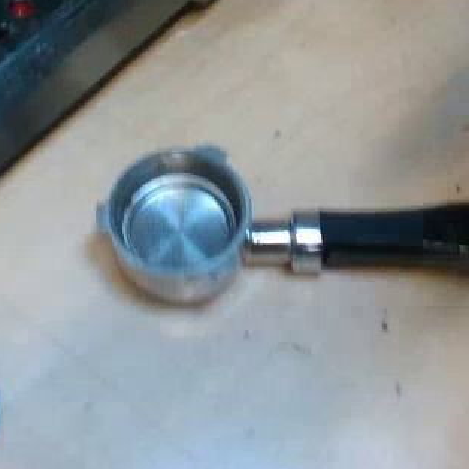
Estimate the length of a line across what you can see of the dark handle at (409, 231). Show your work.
Real span ≈ 2.3 cm
Edge pixels: (409, 211), (409, 266)
Span in pixels = 266 − 211 = 55 px
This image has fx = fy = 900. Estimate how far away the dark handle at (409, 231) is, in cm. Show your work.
Distance from the camera = focal length × real span ÷ span in pixels = 900 × 2.3 ÷ 55 = 37.6 cm
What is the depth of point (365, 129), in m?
0.439
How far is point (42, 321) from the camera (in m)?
0.388
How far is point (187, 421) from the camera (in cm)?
36.5
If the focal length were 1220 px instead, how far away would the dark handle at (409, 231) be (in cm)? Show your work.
Distance from the camera = focal length × real span ÷ span in pixels = 1220 × 2.3 ÷ 55 = 51.0 cm
